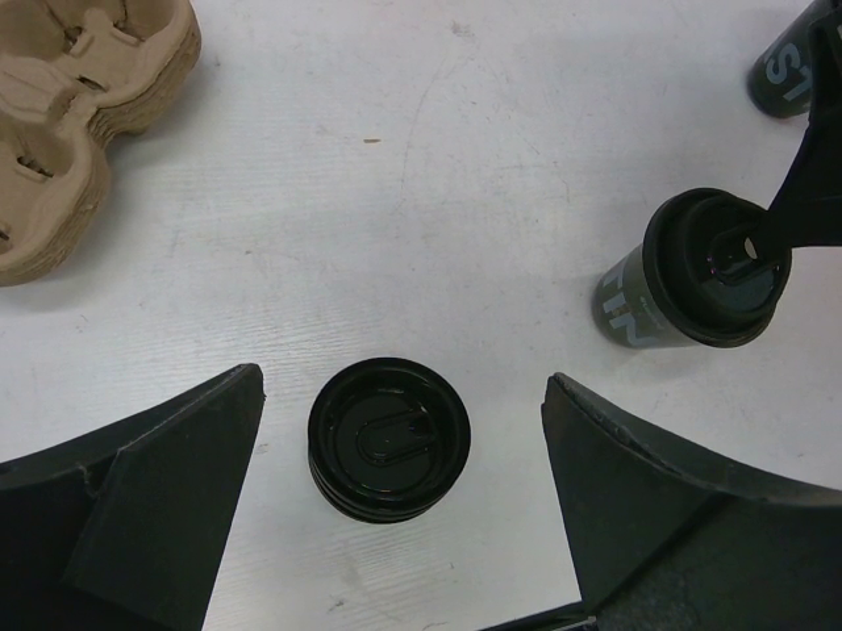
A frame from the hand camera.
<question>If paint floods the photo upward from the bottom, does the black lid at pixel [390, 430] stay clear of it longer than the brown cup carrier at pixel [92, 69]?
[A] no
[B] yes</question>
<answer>[A]</answer>
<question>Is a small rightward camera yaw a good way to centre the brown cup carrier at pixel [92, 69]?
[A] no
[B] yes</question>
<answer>[A]</answer>
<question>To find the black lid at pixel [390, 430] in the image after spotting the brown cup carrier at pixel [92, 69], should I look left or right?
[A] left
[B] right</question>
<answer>[B]</answer>
